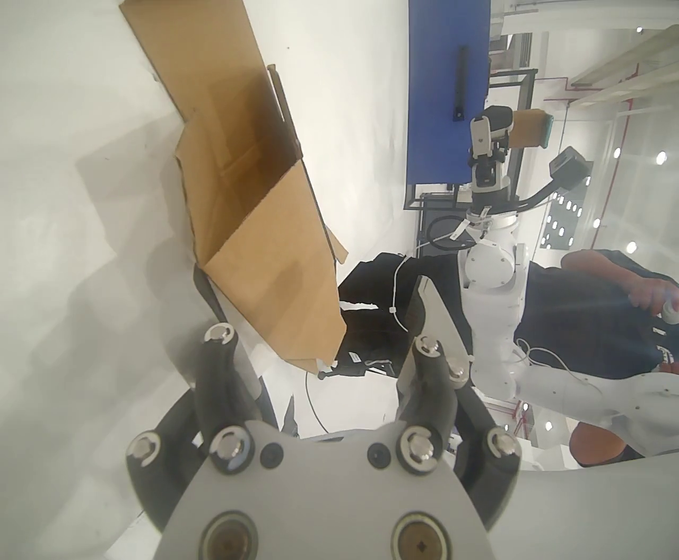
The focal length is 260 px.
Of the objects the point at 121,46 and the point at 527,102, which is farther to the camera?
the point at 527,102

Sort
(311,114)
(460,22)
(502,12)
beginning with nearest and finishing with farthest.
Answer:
(311,114) → (460,22) → (502,12)

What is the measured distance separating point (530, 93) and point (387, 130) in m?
1.593

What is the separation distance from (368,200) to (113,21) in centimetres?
32.5

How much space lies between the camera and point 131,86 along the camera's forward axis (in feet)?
0.320

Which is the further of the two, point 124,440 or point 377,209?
point 377,209

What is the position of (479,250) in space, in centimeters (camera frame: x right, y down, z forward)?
(25.3, -4.9, 42.3)

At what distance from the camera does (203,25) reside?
12.0 centimetres

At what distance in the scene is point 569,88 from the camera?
511.5 cm

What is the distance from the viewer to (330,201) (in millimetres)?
269

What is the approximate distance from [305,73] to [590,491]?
571 mm

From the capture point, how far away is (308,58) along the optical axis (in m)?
0.203

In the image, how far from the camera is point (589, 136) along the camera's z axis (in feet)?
17.479

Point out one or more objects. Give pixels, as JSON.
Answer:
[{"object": "carton", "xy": [255, 211]}]

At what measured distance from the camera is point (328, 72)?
0.233 m

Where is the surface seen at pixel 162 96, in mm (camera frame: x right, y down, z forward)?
(-76, -84, 109)

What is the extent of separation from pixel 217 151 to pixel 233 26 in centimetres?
7.3

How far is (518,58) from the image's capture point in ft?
16.451
